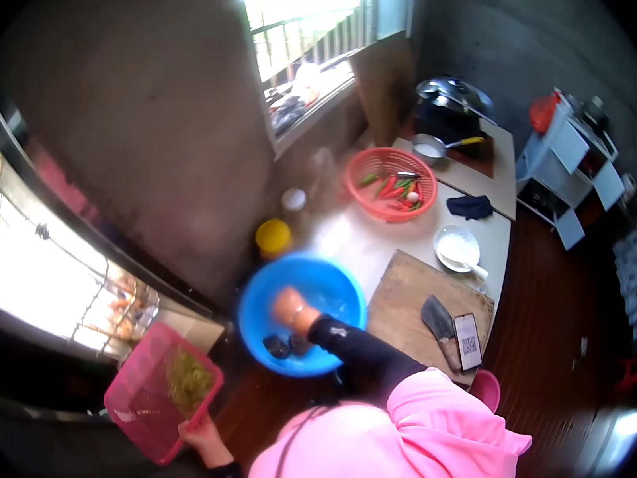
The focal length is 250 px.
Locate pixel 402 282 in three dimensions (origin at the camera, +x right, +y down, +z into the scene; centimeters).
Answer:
(24.6, 12.5, 68.0)

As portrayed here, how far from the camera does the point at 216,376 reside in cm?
43.5

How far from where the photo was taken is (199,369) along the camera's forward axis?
1.458 feet

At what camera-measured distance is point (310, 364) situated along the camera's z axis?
0.57 m

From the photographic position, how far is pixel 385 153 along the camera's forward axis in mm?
905

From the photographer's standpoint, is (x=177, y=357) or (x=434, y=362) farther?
(x=434, y=362)

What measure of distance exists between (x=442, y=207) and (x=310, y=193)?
1.690ft

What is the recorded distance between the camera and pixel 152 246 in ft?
1.23

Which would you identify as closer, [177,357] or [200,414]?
[200,414]

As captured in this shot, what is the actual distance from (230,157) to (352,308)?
1.647ft

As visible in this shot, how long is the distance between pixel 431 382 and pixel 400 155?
86.3 cm

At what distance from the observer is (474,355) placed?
21.38 inches

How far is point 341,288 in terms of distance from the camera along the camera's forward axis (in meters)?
0.70

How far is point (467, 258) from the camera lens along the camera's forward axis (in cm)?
72.0

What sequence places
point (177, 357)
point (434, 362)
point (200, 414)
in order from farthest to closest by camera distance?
1. point (434, 362)
2. point (177, 357)
3. point (200, 414)

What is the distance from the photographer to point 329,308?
0.68m

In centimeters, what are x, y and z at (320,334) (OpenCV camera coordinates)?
(0.3, 16.9, 41.1)

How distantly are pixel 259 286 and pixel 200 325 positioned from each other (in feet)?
3.56

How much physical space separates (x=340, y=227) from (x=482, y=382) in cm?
106.9

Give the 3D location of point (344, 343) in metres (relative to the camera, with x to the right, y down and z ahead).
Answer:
(0.045, 0.178, 0.390)

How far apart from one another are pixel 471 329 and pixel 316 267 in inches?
19.91

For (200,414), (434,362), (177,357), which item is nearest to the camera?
(200,414)
